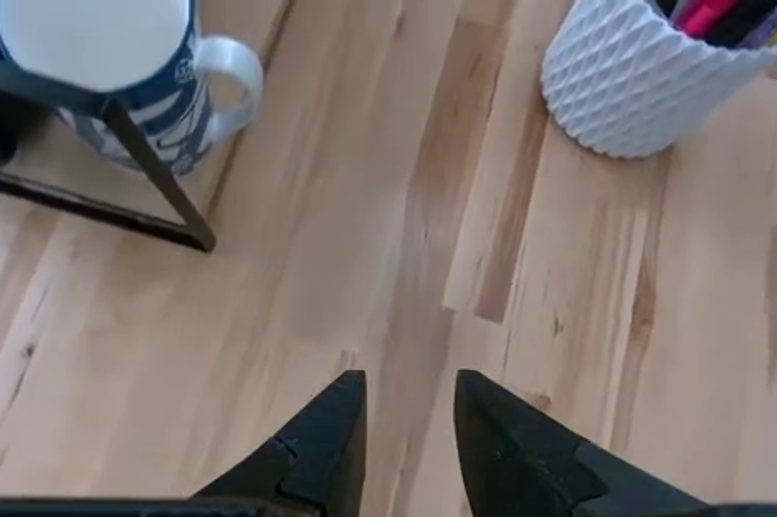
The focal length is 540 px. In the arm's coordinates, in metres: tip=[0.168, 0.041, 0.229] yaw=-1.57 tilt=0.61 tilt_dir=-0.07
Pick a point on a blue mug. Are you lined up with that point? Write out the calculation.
Blue mug: at (124, 48)
Going straight down, the gripper lands at: (369, 428)
Offset right in the picture ≈ -0.111 m
Offset up in the picture ≈ 0.155 m
Picture right, in the arm's axes = (cos(yaw), sin(yaw)) = (cos(-1.57), sin(-1.57)) = (0.001, -1.000)
Picture up, in the arm's axes = (-sin(yaw), cos(yaw)) = (1.000, 0.001)
Move = offset right * picture right + offset up * picture up = -0.111 * (0.001, -1.000) + 0.155 * (1.000, 0.001) = (0.155, 0.111) m
Goal = tip + move = (0.168, 0.041) + (0.155, 0.111) = (0.323, 0.152) m
Distance to move = sqrt(0.155^2 + 0.111^2) = 0.191 m
Lined up (within 0.02 m)? 0.191 >= 0.02, so no
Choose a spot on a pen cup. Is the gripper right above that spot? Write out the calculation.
Pen cup: at (638, 81)
Going straight down, the gripper lands at: (369, 428)
Offset right in the picture ≈ 0.160 m
Offset up in the picture ≈ 0.200 m
Picture right, in the arm's axes = (cos(yaw), sin(yaw)) = (cos(-1.57), sin(-1.57)) = (0.001, -1.000)
Picture up, in the arm's axes = (-sin(yaw), cos(yaw)) = (1.000, 0.001)
Move = offset right * picture right + offset up * picture up = 0.160 * (0.001, -1.000) + 0.200 * (1.000, 0.001) = (0.200, -0.160) m
Goal = tip + move = (0.168, 0.041) + (0.200, -0.160) = (0.368, -0.119) m
Distance to move = sqrt(0.200^2 + (-0.160)^2) = 0.256 m
Lined up (within 0.02 m)? 0.256 >= 0.02, so no
